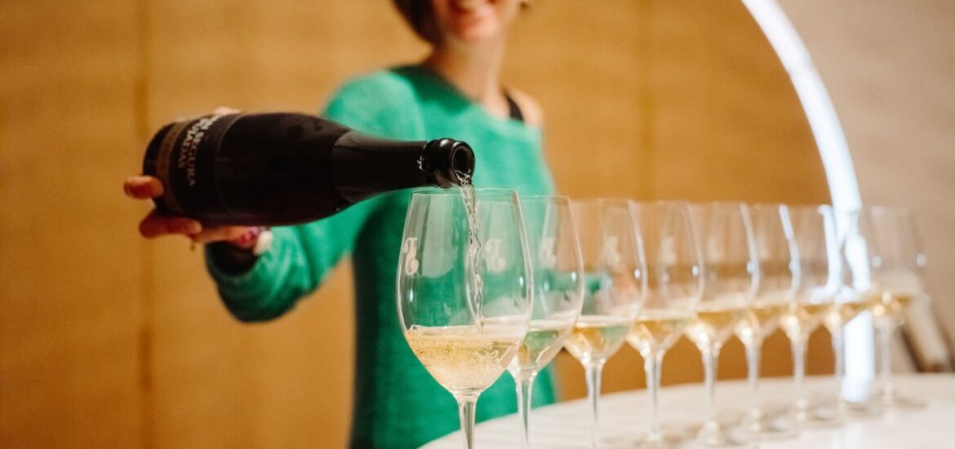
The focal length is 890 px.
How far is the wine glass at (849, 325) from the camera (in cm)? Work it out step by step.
Edge pixels: (851, 210), (856, 414)
True size ≈ 29.2 cm
Apparent size = sqrt((856 - 851)^2 + (414 - 210)^2) = 204 px
Depth = focal length * true size / apparent size = 890 * 29.2 / 204 = 127.4 cm
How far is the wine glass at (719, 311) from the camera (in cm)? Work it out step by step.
Edge pixels: (725, 202), (720, 448)
True size ≈ 30.0 cm
Apparent size = sqrt((725 - 720)^2 + (448 - 202)^2) = 246 px
Depth = focal length * true size / apparent size = 890 * 30.0 / 246 = 108.5 cm
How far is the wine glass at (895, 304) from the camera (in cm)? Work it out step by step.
Edge pixels: (891, 207), (909, 407)
True size ≈ 29.6 cm
Apparent size = sqrt((909 - 891)^2 + (407 - 207)^2) = 201 px
Depth = focal length * true size / apparent size = 890 * 29.6 / 201 = 131.1 cm
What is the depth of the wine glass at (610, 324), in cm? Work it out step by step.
Edge pixels: (608, 199), (597, 448)
True size ≈ 25.6 cm
Apparent size = sqrt((608 - 597)^2 + (448 - 199)^2) = 249 px
Depth = focal length * true size / apparent size = 890 * 25.6 / 249 = 91.5 cm
